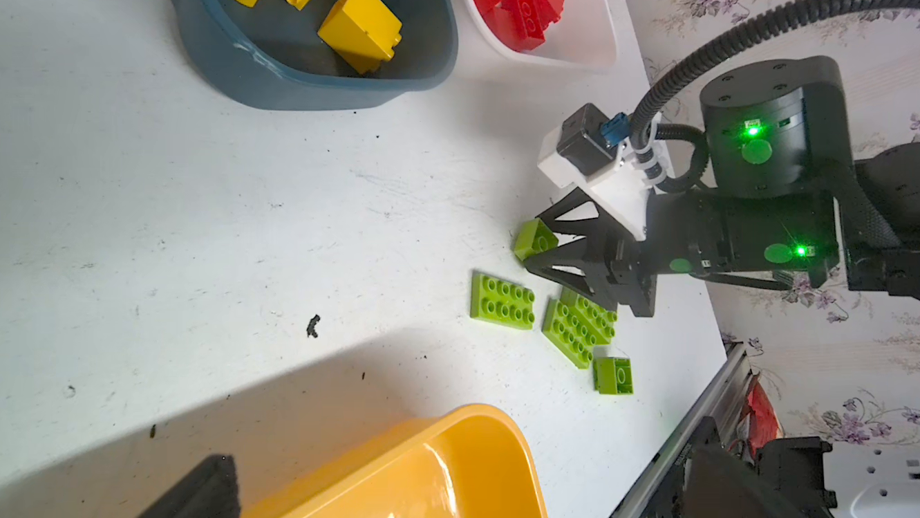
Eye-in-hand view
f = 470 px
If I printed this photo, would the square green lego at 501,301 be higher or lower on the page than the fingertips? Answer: Higher.
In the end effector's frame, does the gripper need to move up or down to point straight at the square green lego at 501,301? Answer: Down.
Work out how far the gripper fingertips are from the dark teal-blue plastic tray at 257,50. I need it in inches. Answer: Roughly 7.4 inches.
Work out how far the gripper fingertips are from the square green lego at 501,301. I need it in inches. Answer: Roughly 10.8 inches.
